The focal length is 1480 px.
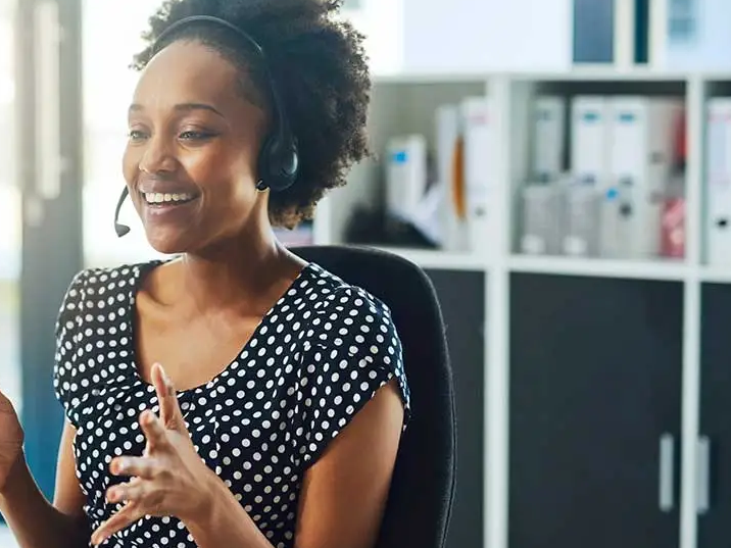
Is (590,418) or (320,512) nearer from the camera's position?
(320,512)

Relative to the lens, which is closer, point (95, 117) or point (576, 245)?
point (576, 245)

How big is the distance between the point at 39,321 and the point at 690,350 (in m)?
2.02

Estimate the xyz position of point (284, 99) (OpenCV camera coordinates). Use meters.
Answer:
(-0.08, -0.18, 1.51)

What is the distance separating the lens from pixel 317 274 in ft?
4.96

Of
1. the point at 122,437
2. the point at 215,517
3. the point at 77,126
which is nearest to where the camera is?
the point at 215,517

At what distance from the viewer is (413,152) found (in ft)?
10.9

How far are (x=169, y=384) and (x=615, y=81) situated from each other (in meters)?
2.27

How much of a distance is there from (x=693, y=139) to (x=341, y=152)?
5.30 feet

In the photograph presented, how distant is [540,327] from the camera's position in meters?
3.16

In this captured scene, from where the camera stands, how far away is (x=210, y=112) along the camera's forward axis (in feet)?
4.78

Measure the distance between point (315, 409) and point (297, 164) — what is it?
0.28m

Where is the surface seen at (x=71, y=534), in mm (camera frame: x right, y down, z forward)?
(-301, 267, 1502)

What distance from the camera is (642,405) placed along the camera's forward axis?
3.08 metres

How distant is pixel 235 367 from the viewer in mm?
1449

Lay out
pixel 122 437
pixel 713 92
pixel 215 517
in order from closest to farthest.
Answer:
pixel 215 517
pixel 122 437
pixel 713 92

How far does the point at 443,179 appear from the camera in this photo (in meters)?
3.32

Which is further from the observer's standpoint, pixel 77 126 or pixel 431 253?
pixel 77 126

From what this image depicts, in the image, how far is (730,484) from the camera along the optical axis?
299 centimetres

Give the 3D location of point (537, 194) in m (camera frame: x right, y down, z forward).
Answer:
(0.37, -0.17, 3.22)

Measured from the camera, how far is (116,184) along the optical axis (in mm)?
4154

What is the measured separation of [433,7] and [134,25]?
97 cm

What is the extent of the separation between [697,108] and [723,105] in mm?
49
